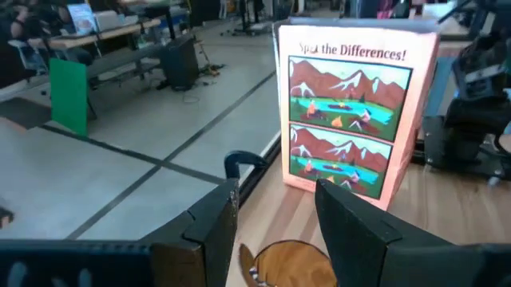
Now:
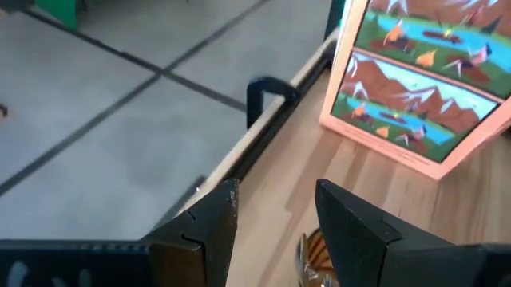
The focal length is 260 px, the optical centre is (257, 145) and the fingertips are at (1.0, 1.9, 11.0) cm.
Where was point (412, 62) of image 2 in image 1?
[330, 126]
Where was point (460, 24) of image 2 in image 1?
[345, 98]
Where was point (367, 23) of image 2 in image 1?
[293, 104]
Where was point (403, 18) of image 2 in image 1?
[313, 99]
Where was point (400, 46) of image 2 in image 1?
[318, 116]
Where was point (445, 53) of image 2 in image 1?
[346, 117]
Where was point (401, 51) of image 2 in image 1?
[320, 119]
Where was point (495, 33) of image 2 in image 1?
[367, 102]
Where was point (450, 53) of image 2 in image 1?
[349, 117]
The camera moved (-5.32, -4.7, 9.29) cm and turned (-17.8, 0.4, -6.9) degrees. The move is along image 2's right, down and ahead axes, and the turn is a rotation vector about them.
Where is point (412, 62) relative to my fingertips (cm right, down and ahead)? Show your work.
Same point in image 1: (330, 126)
Lens distortion: small
With the camera's turn undone = (330, 126) rotated by (17.8, -0.4, 6.9) degrees = (340, 50)
Disparity in x = 340 - 412 = -72 px
Pixels from centre = 340 - 257 = 83 px
Depth = (focal length · move right - pixels from centre · move ahead) / disparity = (260 · (-5.32) - 83 · 9.29) / (-72) = (-1383.2 - 771.07) / (-72) = -2154.27 / (-72) = 29.9 cm
Right of the camera ≈ 18.1 cm
Down from the camera ≈ -9.7 cm
From the fingertips = (right, down, depth) - fingertips = (18.1, -9.7, 29.9) - (1.0, 1.9, 11.0) = (17.1, -11.6, 18.9) cm
Would closing now pinch that exact spot? no
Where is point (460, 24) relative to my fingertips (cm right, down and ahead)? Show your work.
Same point in image 1: (345, 98)
Lens distortion: small
With the camera's turn undone = (345, 98) rotated by (17.8, -0.4, 6.9) degrees = (363, 20)
Disparity in x = 363 - 460 = -97 px
Pixels from centre = 363 - 257 = 106 px
Depth = (focal length · move right - pixels from centre · move ahead) / disparity = (260 · (-5.32) - 106 · 9.29) / (-97) = (-1383.2 - 984.74) / (-97) = -2367.94 / (-97) = 24.4 cm
Right of the camera ≈ 19.4 cm
Down from the camera ≈ -11.6 cm
From the fingertips = (right, down, depth) - fingertips = (19.4, -11.6, 24.4) - (1.0, 1.9, 11.0) = (18.4, -13.5, 13.4) cm
Would closing now pinch that exact spot? no
